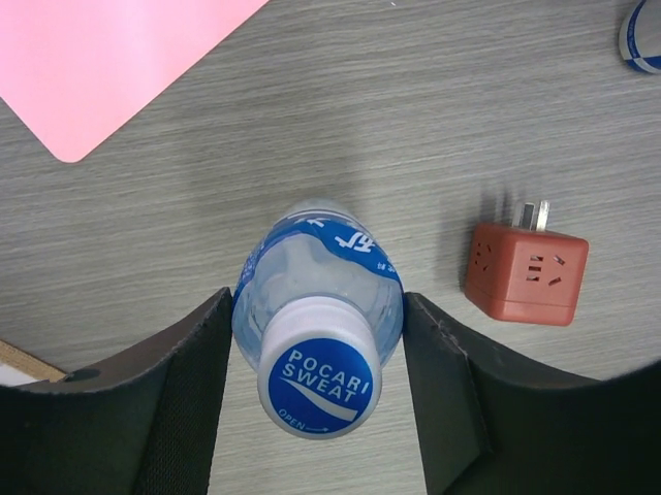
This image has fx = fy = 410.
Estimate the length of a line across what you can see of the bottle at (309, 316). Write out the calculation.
Physical size ≈ 5.8 cm
Edge pixels: (235, 291), (396, 346)
Apparent size = sqrt((396 - 235)^2 + (346 - 291)^2) = 170 px
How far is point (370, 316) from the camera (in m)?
0.129
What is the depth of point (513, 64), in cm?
27.8
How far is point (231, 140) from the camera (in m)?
0.281
